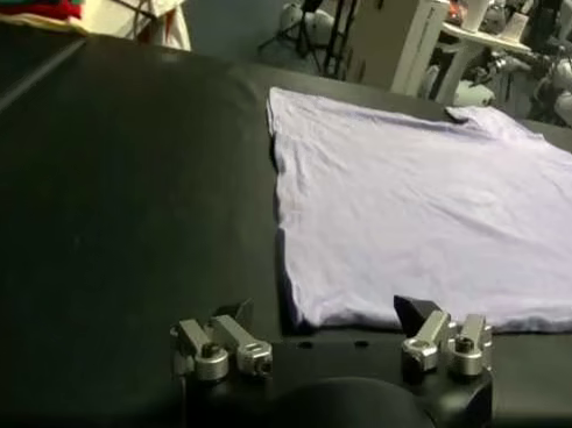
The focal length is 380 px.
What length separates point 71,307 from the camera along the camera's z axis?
252 millimetres

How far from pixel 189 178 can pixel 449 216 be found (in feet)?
0.918

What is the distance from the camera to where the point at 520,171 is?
1.767 ft

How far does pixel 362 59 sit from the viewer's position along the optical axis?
67.78 inches

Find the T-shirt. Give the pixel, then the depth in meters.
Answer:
[450, 209], 0.426 meters

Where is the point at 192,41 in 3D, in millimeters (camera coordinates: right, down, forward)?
(-743, -1388, 3115)

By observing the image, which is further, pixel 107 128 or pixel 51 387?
pixel 107 128

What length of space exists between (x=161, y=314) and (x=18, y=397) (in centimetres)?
8.3

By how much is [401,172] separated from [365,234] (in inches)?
5.66

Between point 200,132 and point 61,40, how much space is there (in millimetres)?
304

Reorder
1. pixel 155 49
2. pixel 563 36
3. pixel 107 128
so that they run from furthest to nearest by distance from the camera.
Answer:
pixel 563 36
pixel 155 49
pixel 107 128

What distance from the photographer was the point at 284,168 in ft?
1.399

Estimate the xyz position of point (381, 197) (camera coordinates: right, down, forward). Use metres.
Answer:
(0.106, -0.019, 0.417)

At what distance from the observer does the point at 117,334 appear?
243mm

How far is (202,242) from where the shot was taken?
1.042 ft

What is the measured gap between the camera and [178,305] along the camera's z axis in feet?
0.877

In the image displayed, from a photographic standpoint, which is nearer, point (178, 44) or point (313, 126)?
point (313, 126)

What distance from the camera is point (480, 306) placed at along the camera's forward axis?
0.315m
